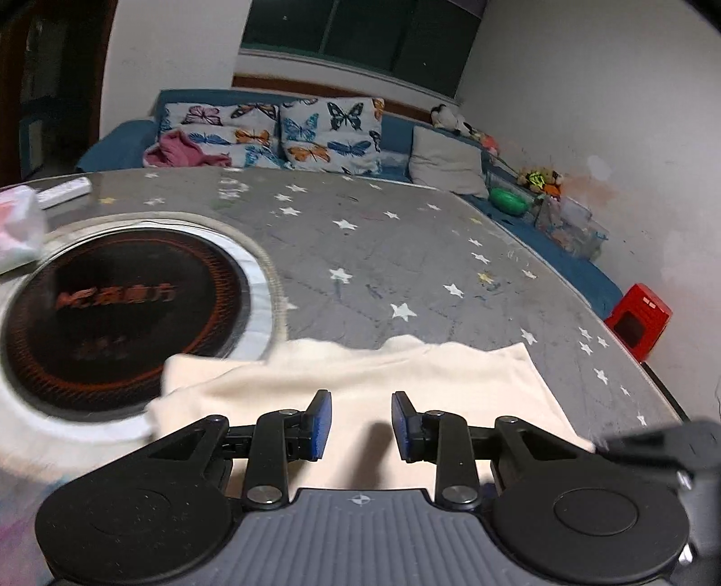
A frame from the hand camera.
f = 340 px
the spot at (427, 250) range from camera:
41.9 centimeters
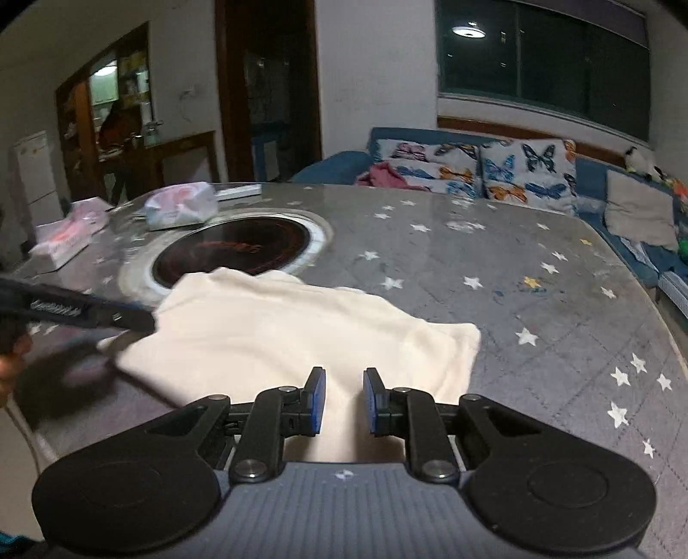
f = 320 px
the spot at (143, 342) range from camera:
22.4 centimeters
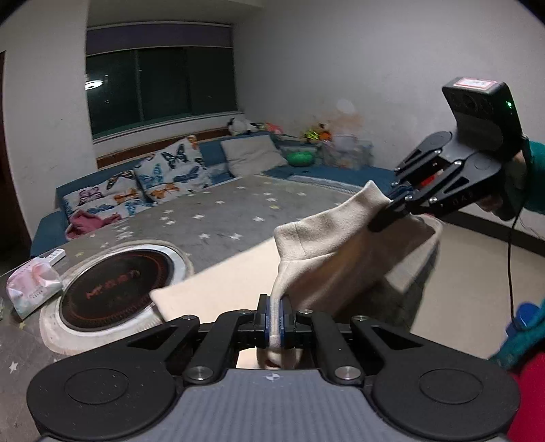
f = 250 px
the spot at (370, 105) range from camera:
203.6 centimeters
